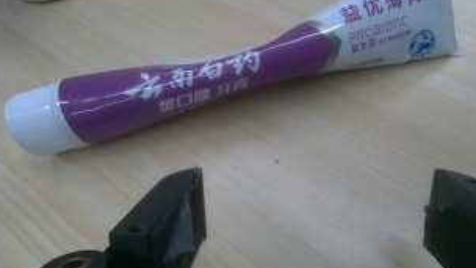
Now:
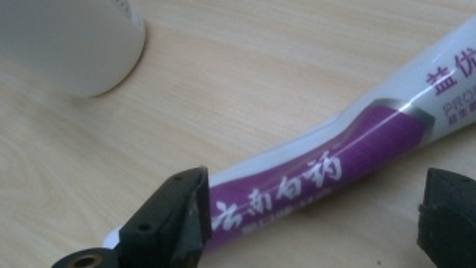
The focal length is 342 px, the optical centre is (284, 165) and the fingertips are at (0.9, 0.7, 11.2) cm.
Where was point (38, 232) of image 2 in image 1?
out of view
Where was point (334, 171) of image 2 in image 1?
[253, 62]
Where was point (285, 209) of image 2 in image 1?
[204, 90]
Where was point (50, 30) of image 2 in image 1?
out of view
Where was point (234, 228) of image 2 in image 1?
[152, 98]
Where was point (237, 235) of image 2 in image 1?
[151, 109]
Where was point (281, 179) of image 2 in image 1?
[204, 64]
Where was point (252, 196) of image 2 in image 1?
[176, 71]
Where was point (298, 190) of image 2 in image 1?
[219, 72]
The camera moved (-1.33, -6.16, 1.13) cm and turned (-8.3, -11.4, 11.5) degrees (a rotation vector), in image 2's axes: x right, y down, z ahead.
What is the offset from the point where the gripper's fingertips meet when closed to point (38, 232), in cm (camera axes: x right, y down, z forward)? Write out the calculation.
Match in image 1: out of view, so can't triangulate
Estimated depth ≈ 20.1 cm
Right of the camera ≈ -14.6 cm
Down from the camera ≈ 4.0 cm
Offset = (right, down, depth) − fingertips = (-14.6, 4.0, 20.1) − (0.9, 0.7, 11.2) = (-15.5, 3.3, 8.9) cm
Between the fingers? no
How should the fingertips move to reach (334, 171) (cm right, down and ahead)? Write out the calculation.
Match in image 1: (253, 62)
Lens distortion: small
Corrected for the turn = (253, 62) rotated by (8.3, 11.4, -11.5) degrees = (295, 8)
Parallax in y = 8 − 171 = -163 px
Pixels from centre = 8 − 165 = -157 px
Depth = (focal length × move down − pixels from centre × move ahead) ÷ parallax = (342 × (-6.16) − (-157) × 1.13) ÷ (-163) = (-2106.72 − (-177.41)) ÷ (-163) = -1929.31 ÷ (-163) = 11.8 cm
Right of the camera = (x − centre x) × depth ÷ focal length = (334 − 284) × 11.8 ÷ 342 = 1.7 cm
Down from the camera = (y − centre y) × depth ÷ focal length = (171 − 165) × 11.8 ÷ 342 = 0.2 cm
Offset = (right, down, depth) − fingertips = (1.7, 0.2, 11.8) − (0.9, 0.7, 11.2) = (0.8, -0.5, 0.6) cm
Between the fingers? maybe
